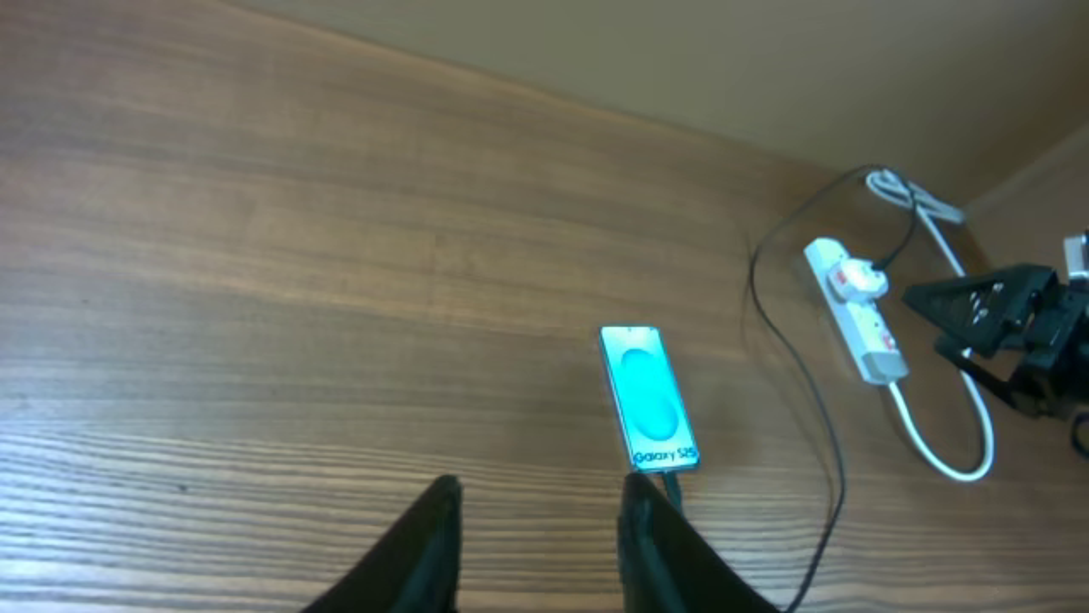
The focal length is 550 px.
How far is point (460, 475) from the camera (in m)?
0.424
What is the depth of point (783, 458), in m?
0.547
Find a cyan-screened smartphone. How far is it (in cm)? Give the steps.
Position in the image: (655, 426)
Endpoints: (628, 327), (668, 470)
Span in the image = sqrt((668 - 628)^2 + (470 - 327)^2) = 148 px
True span ≈ 14.2 cm
Distance = focal length * true span / span in the image = 550 * 14.2 / 148 = 52.8 cm
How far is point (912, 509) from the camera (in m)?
0.573
